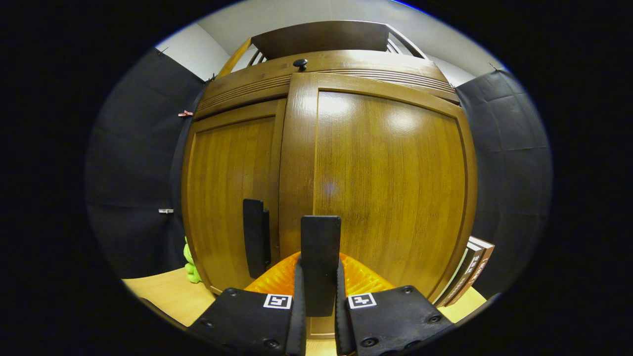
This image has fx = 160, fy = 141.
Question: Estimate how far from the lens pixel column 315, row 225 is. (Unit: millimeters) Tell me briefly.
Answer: Looks like 114 millimeters.

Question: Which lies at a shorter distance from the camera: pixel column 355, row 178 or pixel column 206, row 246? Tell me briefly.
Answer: Pixel column 355, row 178.

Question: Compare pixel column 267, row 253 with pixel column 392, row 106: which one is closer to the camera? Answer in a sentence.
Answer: It's pixel column 392, row 106.

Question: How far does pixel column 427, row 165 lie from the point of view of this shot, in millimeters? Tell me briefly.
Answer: 168 millimeters.

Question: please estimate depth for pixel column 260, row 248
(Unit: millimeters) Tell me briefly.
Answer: Depth: 189 millimeters.

